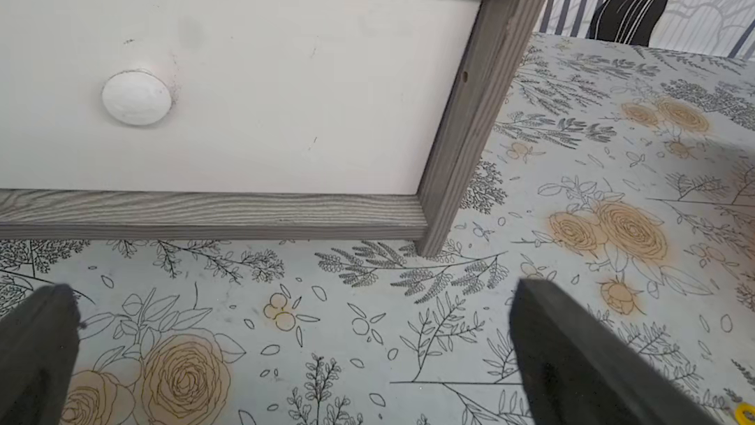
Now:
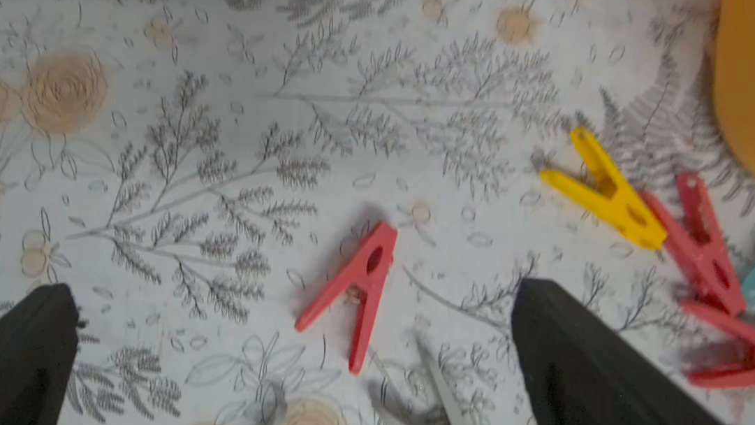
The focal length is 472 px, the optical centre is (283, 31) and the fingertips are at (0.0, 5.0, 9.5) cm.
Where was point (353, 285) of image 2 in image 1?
out of view
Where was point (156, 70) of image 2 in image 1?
[282, 356]
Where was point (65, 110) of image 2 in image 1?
[184, 409]
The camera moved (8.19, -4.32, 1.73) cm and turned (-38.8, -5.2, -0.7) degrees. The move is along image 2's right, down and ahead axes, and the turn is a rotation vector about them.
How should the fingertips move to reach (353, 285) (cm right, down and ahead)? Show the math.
Same point in image 1: out of view, so can't triangulate
Estimated depth ≈ 20.3 cm
Right of the camera ≈ 3.0 cm
Down from the camera ≈ 10.3 cm
From the fingertips = (right, down, depth) - fingertips = (3.0, 10.3, 20.3) - (0.0, 5.0, 9.5) = (3.0, 5.3, 10.8) cm
Between the fingers? no
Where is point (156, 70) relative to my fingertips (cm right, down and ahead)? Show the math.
Same point in image 1: (282, 356)
Lens distortion: small
With the camera's turn undone = (282, 356) rotated by (38.8, 5.2, 0.7) degrees = (321, -4)
Disparity in x = 321 - 156 = 165 px
Pixels from centre = 321 - 283 = 38 px
Depth = (focal length × move right - pixels from centre × move ahead) / disparity = (472 × 8.19 - 38 × 1.73) / 165 = (3865.68 - 65.74) / 165 = 3799.94 / 165 = 23.0 cm
Right of the camera = (x - centre x) × depth / focal length = (156 - 283) × 23.0 / 472 = -6.2 cm
Down from the camera = (y - centre y) × depth / focal length = (70 - 31) × 23.0 / 472 = 1.9 cm
From the fingertips = (right, down, depth) - fingertips = (-6.2, 1.9, 23.0) - (0.0, 5.0, 9.5) = (-6.2, -3.1, 13.5) cm
Between the fingers? no
